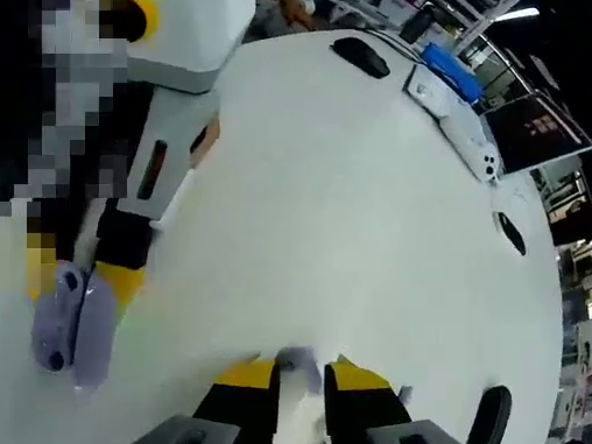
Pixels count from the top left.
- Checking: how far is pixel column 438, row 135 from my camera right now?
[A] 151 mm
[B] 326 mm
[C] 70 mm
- [B] 326 mm
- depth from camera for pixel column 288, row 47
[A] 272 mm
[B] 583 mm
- [A] 272 mm
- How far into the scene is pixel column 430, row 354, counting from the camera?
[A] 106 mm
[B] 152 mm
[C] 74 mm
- [B] 152 mm
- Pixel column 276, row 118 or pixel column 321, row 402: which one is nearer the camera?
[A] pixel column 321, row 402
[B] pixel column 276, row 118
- [A] pixel column 321, row 402
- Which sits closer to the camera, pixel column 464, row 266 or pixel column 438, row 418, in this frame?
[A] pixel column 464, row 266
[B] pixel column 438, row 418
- [B] pixel column 438, row 418
